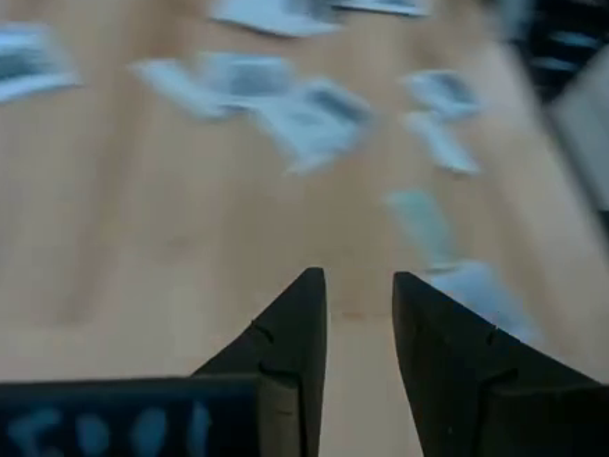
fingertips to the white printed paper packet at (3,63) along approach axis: 6.1 inches
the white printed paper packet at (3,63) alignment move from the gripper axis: 7.2 inches to the left, 1.9 inches up
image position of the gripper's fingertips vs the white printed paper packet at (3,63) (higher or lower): lower
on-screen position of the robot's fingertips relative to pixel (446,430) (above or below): above
